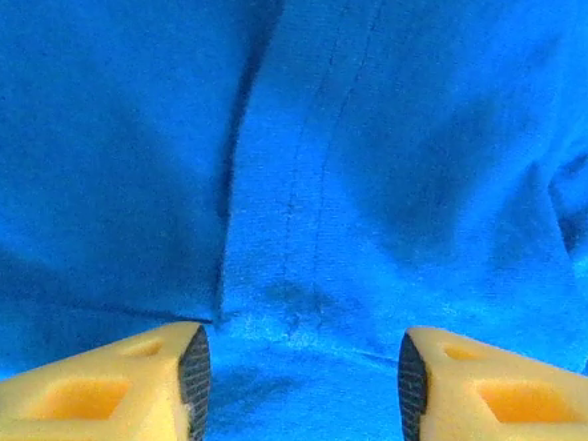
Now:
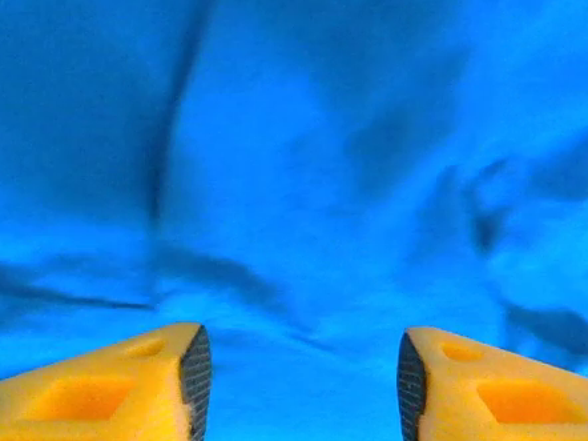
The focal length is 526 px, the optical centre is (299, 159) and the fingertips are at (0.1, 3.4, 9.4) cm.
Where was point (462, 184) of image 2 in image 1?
[545, 184]
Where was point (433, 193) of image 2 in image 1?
[515, 194]
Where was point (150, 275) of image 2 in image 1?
[217, 289]
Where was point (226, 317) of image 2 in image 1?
[292, 334]
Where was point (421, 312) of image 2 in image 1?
[501, 322]
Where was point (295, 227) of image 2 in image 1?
[367, 235]
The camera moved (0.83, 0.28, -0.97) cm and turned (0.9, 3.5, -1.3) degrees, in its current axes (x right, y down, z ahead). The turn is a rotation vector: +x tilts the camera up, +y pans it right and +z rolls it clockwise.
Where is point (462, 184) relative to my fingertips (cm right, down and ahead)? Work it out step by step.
Same point in image 1: (545, 184)
Lens distortion: small
With the camera's turn undone = (545, 184) rotated by (-0.9, -3.5, 1.3) degrees = (506, 197)
Parallax in x = 506 - 462 = 44 px
Pixels from centre = 506 - 299 = 207 px
Depth = (focal length * move right - pixels from centre * move ahead) / parallax = (526 * 0.83 - 207 * (-0.97)) / 44 = (436.58 - (-200.79)) / 44 = 637.37 / 44 = 14.5 cm
Right of the camera = (x - centre x) * depth / focal length = (462 - 299) * 14.5 / 526 = 4.5 cm
Down from the camera = (y - centre y) * depth / focal length = (184 - 159) * 14.5 / 526 = 0.7 cm
From the fingertips = (right, down, depth) - fingertips = (4.5, 0.7, 14.5) - (0.1, 3.4, 9.4) = (4.4, -2.7, 5.1) cm
Would the fingertips close on that exact spot? no
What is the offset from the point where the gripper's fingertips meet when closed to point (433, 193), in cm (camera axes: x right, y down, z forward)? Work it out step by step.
Same point in image 1: (515, 194)
Lens distortion: small
With the camera's turn undone = (515, 194) rotated by (-0.9, -3.5, 1.3) degrees = (478, 206)
Parallax in x = 478 - 433 = 45 px
Pixels from centre = 478 - 299 = 179 px
Depth = (focal length * move right - pixels from centre * move ahead) / parallax = (526 * 0.83 - 179 * (-0.97)) / 45 = (436.58 - (-173.63)) / 45 = 610.21 / 45 = 13.6 cm
Right of the camera = (x - centre x) * depth / focal length = (433 - 299) * 13.6 / 526 = 3.5 cm
Down from the camera = (y - centre y) * depth / focal length = (193 - 159) * 13.6 / 526 = 0.9 cm
From the fingertips = (right, down, depth) - fingertips = (3.5, 0.9, 13.6) - (0.1, 3.4, 9.4) = (3.4, -2.5, 4.2) cm
Would the fingertips close on that exact spot? no
